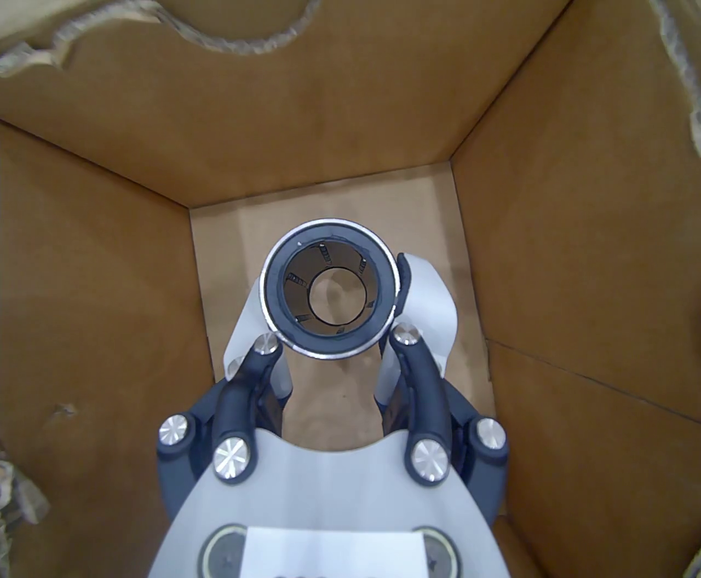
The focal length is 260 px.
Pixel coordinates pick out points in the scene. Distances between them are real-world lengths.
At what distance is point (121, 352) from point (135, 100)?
0.386 ft

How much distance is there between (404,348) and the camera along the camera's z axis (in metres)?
0.08

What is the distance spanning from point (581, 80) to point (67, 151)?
0.22 meters

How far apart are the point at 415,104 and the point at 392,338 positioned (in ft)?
0.38

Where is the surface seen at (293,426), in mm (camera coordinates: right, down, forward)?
(-38, 118, 203)

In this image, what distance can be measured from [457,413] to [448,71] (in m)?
0.13

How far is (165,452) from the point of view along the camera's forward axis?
0.06 meters

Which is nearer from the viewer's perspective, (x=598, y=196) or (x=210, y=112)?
(x=598, y=196)

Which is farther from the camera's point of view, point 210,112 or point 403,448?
point 210,112

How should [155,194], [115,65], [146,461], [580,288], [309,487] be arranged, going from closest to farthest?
[309,487], [115,65], [580,288], [146,461], [155,194]

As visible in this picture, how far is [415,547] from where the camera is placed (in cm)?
4.3

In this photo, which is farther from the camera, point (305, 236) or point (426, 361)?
point (305, 236)

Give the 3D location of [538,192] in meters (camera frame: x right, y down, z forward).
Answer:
(0.093, -0.040, 0.117)

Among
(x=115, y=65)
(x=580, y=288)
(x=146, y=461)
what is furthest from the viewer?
(x=146, y=461)

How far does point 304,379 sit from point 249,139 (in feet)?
0.55

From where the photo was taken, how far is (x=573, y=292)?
10.7cm

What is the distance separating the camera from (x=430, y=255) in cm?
20.1

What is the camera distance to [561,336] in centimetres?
11.8

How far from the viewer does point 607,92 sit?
74 millimetres

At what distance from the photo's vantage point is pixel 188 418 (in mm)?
71

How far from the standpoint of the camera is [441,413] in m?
0.07

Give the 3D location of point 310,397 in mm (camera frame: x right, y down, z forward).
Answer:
(-24, 95, 203)

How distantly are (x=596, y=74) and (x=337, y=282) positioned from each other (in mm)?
172
